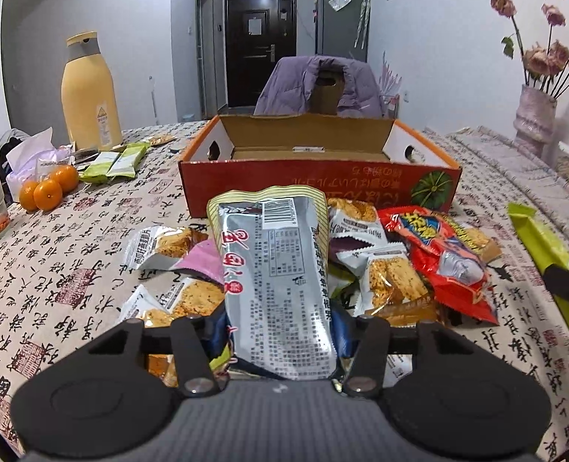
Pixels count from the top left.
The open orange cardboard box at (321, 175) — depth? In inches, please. 11.1 inches
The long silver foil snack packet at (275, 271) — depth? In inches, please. 5.6 inches
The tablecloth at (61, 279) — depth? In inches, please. 8.7 inches
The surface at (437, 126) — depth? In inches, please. 52.5 inches
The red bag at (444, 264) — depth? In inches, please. 8.0 inches
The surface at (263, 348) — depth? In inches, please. 4.3 inches
